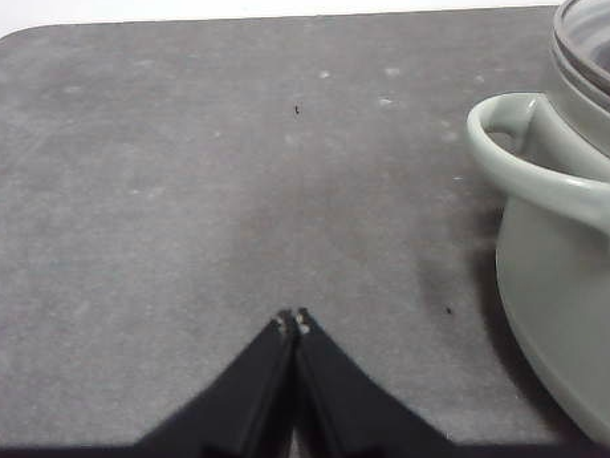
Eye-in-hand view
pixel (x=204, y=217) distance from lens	37.7 cm
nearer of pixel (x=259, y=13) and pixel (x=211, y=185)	pixel (x=211, y=185)
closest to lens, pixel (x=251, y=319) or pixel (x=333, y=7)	pixel (x=251, y=319)
